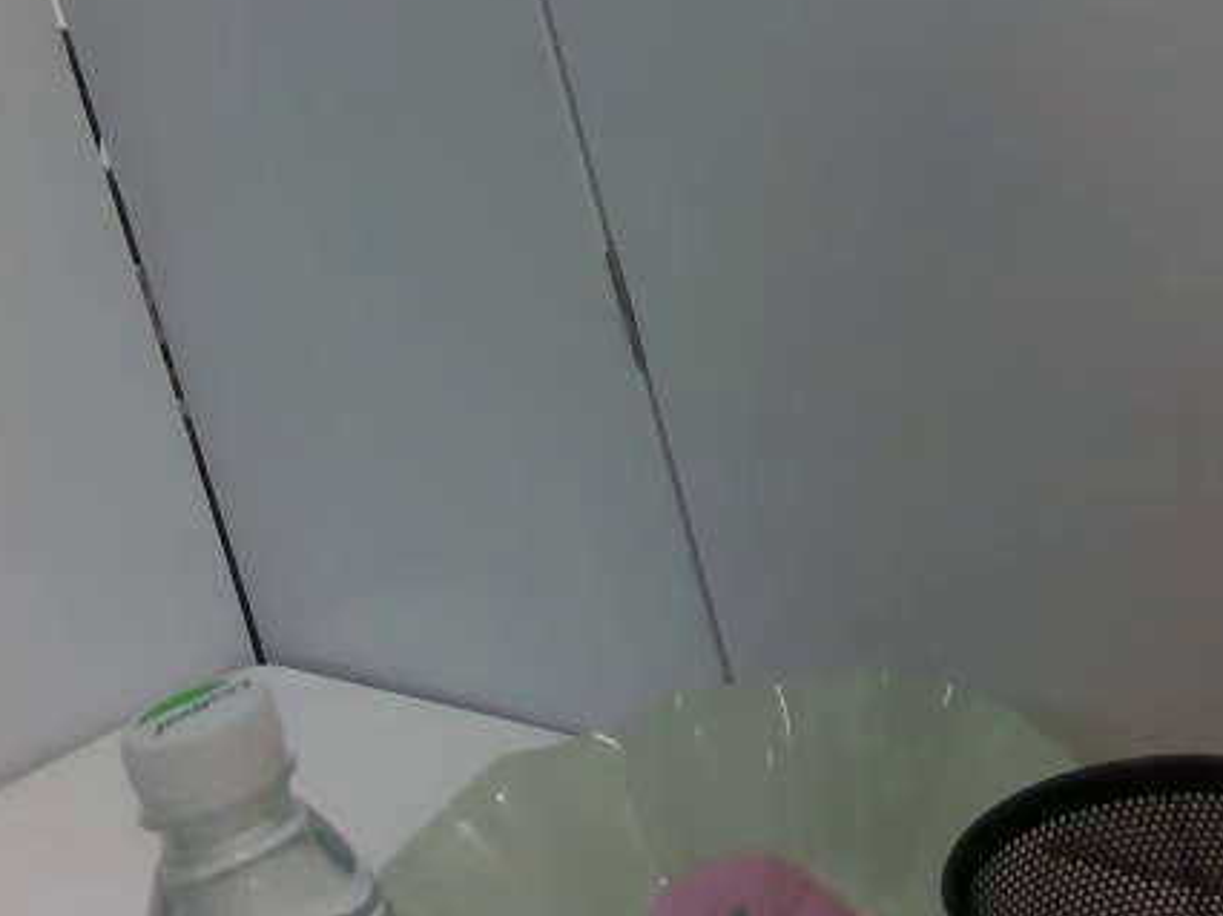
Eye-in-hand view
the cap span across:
32 mm.
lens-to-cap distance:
352 mm.
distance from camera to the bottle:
360 mm.
